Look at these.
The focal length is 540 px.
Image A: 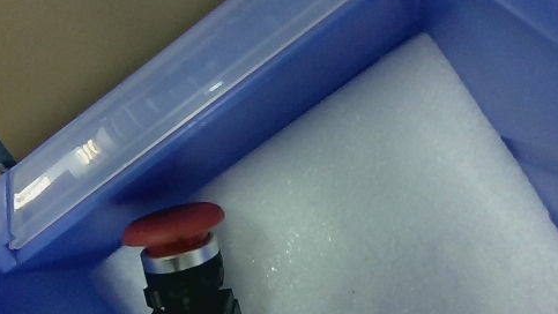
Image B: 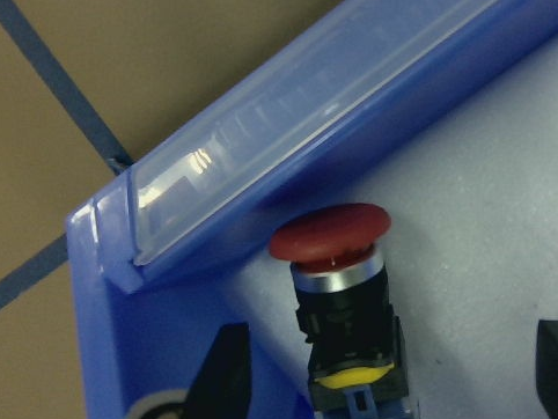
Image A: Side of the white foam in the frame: right.
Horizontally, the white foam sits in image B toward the right.
